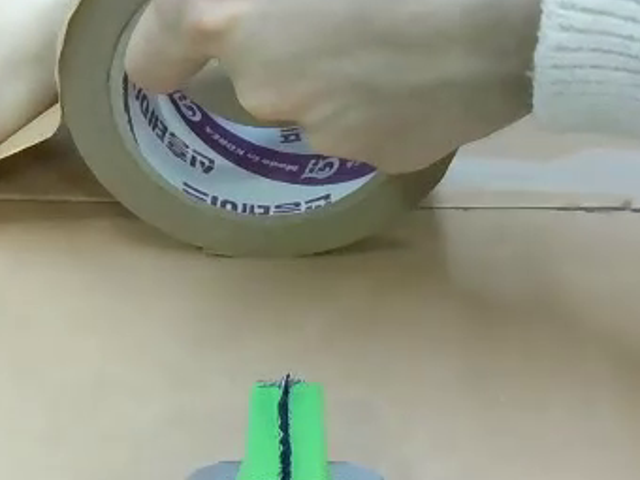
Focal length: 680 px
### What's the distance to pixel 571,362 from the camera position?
184 mm

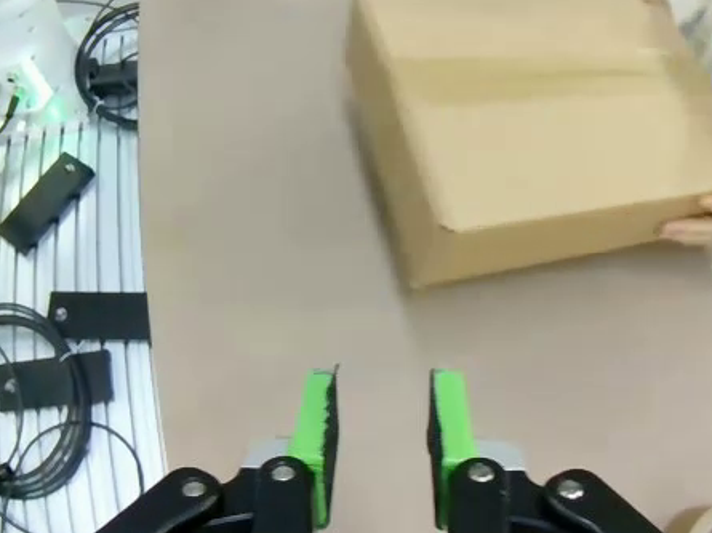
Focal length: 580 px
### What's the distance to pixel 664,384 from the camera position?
522 mm

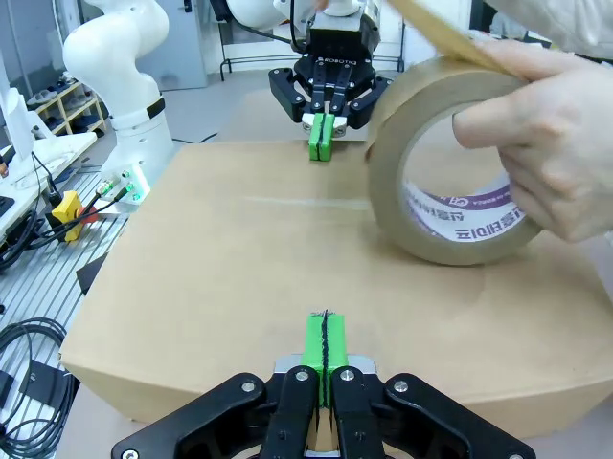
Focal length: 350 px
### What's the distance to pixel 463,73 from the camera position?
130 mm

